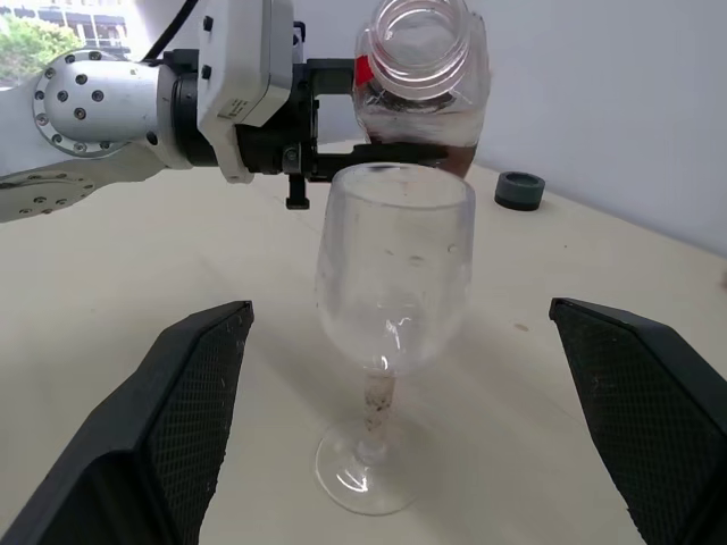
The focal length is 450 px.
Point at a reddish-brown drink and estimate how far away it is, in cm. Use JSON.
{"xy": [401, 112], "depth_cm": 20.3}
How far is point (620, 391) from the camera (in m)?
0.08
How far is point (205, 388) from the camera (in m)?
0.07
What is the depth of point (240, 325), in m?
0.10
